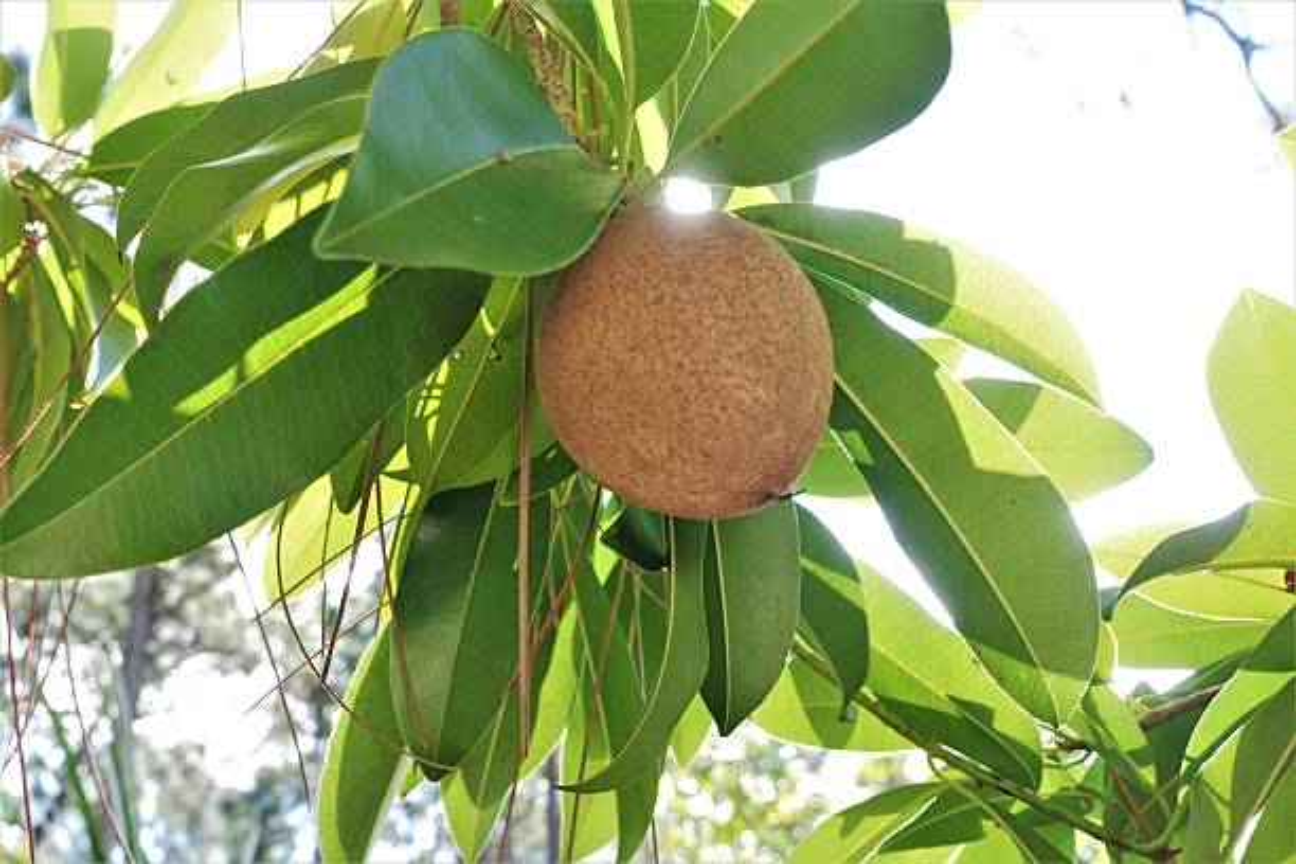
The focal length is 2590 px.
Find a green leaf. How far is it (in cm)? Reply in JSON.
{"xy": [968, 511], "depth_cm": 59.7}
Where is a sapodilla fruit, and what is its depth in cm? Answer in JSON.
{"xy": [687, 363], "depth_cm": 52.2}
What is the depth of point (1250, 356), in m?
0.660
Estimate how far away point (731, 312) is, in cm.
52.5
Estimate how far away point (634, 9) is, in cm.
56.4
